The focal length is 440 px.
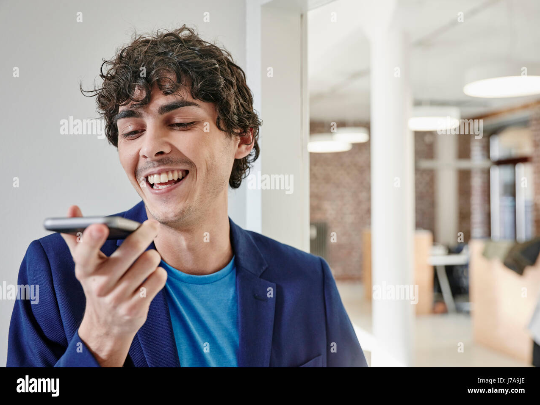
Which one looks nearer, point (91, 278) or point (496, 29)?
point (91, 278)

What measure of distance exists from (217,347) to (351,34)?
2346 millimetres

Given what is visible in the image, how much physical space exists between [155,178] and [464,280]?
18.4 ft

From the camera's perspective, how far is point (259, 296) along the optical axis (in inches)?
44.4

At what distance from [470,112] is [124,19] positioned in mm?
6324

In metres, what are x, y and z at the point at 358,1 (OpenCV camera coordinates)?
(0.50, -1.13, 2.44)

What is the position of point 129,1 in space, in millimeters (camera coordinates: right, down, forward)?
(-364, -520, 1128)

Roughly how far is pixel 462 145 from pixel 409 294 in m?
4.83

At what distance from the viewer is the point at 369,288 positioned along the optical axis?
5.84 meters

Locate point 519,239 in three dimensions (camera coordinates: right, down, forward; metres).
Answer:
(3.49, 0.52, 6.11)

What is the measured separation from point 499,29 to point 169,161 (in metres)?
3.34

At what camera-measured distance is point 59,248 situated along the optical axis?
39.4 inches

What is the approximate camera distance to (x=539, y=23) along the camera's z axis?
3247mm

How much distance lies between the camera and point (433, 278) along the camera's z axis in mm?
5715

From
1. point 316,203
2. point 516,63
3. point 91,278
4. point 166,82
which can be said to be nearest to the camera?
point 91,278

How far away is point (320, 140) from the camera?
16.6 ft

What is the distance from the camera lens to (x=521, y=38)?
3559 mm

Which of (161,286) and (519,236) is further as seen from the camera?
(519,236)

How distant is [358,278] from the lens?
7302 millimetres

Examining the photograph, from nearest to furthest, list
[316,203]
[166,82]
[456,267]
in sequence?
1. [166,82]
2. [456,267]
3. [316,203]

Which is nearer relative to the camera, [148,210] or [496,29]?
[148,210]

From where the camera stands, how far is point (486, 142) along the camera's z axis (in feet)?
22.0

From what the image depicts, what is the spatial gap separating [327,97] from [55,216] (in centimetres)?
477
